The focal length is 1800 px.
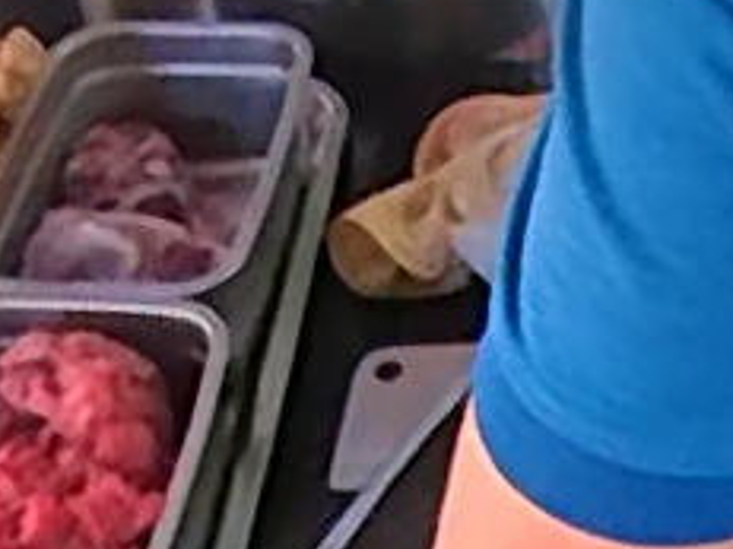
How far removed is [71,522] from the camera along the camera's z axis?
0.70 metres

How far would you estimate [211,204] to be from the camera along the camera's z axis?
37.91 inches

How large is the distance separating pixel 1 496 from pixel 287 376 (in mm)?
191

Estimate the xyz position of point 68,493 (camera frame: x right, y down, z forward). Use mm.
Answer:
(-120, 88, 717)

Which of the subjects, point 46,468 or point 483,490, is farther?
point 46,468

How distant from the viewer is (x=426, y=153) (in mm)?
940

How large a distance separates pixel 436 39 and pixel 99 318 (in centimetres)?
34.4

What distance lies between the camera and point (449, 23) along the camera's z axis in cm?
106.4

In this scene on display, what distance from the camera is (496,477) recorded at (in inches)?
14.28

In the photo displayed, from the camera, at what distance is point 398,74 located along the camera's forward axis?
1.07 metres

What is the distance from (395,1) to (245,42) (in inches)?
4.71

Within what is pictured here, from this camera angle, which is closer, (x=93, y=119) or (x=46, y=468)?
(x=46, y=468)

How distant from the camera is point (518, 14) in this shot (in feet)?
3.52

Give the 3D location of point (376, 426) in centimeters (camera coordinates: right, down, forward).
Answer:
(0.4, 6.7, 78.9)

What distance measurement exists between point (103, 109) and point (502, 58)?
255 mm

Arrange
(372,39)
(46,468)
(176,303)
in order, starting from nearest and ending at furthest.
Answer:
(46,468) → (176,303) → (372,39)

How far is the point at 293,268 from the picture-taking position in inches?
35.91

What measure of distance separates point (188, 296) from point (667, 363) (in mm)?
505

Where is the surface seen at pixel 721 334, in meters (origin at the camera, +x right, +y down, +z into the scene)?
(0.063, 0.011, 0.323)

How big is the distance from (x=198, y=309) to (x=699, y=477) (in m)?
0.49

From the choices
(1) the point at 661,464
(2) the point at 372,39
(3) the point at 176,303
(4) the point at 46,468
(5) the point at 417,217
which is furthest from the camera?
(2) the point at 372,39

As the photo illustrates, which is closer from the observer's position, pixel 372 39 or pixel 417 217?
pixel 417 217

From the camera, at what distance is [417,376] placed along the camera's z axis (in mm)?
809
